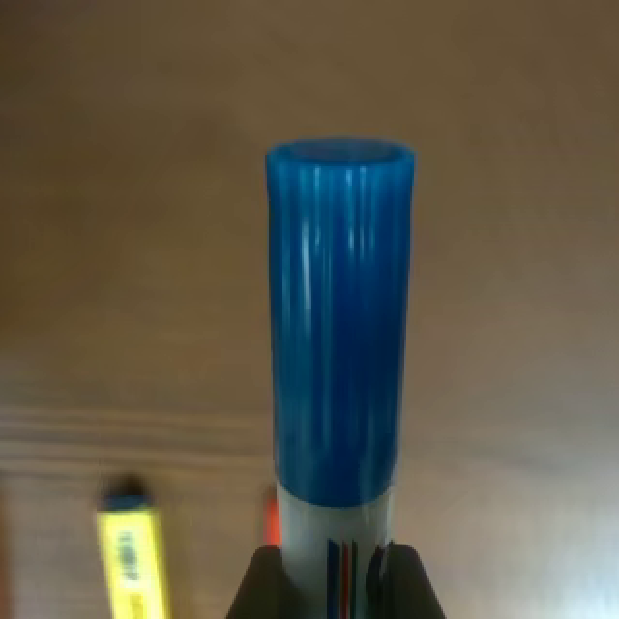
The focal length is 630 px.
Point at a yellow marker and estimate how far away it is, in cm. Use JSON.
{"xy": [126, 519], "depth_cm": 30.0}
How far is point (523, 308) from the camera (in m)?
0.283
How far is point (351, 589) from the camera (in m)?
0.078
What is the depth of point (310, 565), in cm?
7.7
